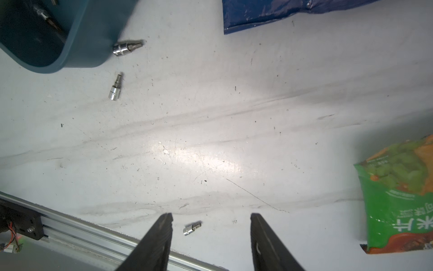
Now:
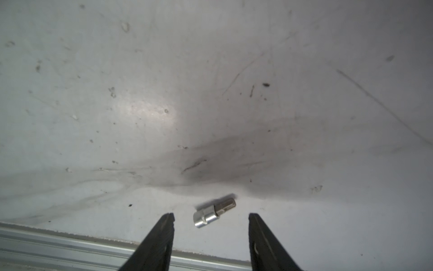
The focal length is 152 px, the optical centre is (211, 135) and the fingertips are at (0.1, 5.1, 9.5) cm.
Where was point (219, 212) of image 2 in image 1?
[194, 228]
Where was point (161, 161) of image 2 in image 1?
[171, 203]
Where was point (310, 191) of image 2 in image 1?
[232, 222]
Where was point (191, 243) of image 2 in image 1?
[183, 247]
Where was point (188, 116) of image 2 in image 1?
[181, 188]
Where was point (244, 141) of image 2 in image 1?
[201, 198]
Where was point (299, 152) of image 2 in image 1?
[222, 204]
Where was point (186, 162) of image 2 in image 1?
[181, 204]
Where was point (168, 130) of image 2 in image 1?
[175, 192]
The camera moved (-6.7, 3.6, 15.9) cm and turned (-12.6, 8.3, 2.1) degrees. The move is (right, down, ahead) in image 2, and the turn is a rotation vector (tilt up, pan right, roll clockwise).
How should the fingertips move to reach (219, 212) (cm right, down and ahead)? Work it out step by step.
In image 1: (194, 228)
Lens distortion: small
With the camera's turn undone = (194, 228) rotated by (12.6, -8.3, -2.1) degrees = (177, 189)
Shift in x = 177 − 219 = -42 px
Pixels from centre = 177 − 211 = -34 px
Depth = (focal length × move right − pixels from centre × move ahead) ÷ shift = (152 × (-6.7) − (-34) × 15.9) ÷ (-42) = (-1018.4 − (-540.6)) ÷ (-42) = -477.8 ÷ (-42) = 11.4 cm
Right of the camera ≈ 0.6 cm
Down from the camera ≈ 5.4 cm
From the fingertips = (right, down, depth) − fingertips = (0.6, 5.4, 11.4) − (0.1, 5.1, 9.5) = (0.5, 0.3, 1.9) cm
Between the fingers? no
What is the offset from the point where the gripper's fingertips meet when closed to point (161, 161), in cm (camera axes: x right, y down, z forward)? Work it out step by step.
In image 1: (171, 203)
Lens distortion: small
With the camera's turn undone = (171, 203) rotated by (12.6, -8.3, -2.1) degrees = (152, 170)
Shift in x = 152 − 161 = -9 px, too small to triangulate
Depth ≈ 9.6 cm
Right of the camera = (x − centre x) × depth ÷ focal length = (161 − 211) × 9.6 ÷ 152 = -3.2 cm
Down from the camera = (y − centre y) × depth ÷ focal length = (161 − 135) × 9.6 ÷ 152 = 1.6 cm
From the fingertips = (right, down, depth) − fingertips = (-3.2, 1.6, 9.6) − (0.1, 5.1, 9.5) = (-3.3, -3.5, 0.1) cm
Between the fingers? no
